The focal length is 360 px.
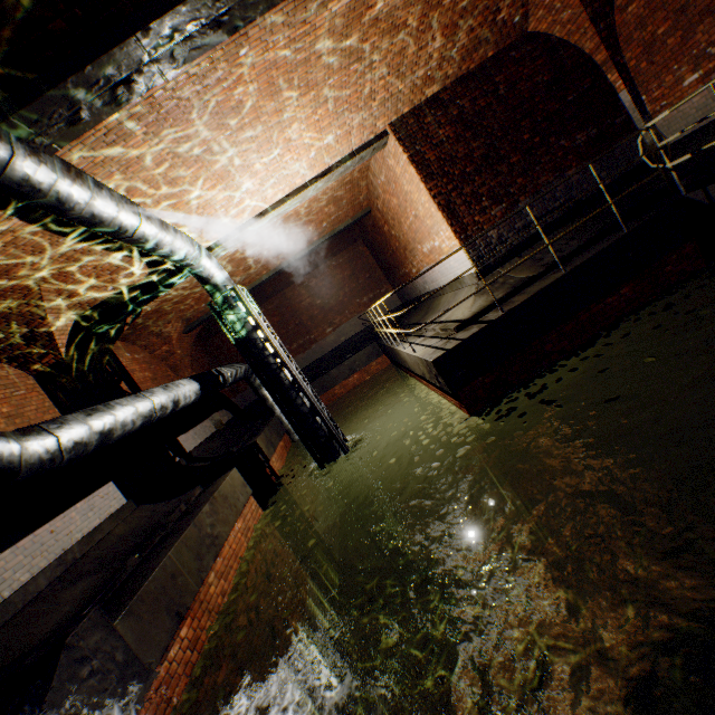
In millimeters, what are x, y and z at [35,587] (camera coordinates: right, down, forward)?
(-4772, 3399, 5293)

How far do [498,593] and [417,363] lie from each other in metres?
4.92

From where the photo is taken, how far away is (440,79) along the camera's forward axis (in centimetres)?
759

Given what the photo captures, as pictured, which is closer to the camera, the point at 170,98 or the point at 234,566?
the point at 170,98

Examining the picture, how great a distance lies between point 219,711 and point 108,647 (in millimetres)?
1763

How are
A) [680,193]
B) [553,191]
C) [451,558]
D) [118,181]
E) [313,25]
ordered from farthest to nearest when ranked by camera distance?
1. [451,558]
2. [553,191]
3. [680,193]
4. [118,181]
5. [313,25]

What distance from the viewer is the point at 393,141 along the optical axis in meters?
7.98

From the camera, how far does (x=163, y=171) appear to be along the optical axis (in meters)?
5.48

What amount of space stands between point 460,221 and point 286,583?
8.56m

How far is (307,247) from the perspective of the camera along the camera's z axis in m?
13.0

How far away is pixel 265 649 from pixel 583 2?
13107 mm

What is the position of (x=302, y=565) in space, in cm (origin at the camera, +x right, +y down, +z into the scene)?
(-127, 479, 821)

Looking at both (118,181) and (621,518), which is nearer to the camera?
(118,181)

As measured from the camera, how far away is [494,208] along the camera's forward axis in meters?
8.11

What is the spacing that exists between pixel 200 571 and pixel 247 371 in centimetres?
739

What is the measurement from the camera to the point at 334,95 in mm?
6293

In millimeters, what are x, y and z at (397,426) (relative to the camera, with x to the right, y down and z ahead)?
(1813, 3141, 16344)

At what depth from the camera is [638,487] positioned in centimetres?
639

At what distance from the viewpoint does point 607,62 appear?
25.5ft

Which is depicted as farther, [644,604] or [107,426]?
[644,604]

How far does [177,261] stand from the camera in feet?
22.7

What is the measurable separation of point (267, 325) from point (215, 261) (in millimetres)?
1819

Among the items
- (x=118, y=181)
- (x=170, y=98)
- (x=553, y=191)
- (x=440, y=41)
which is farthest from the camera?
(x=553, y=191)
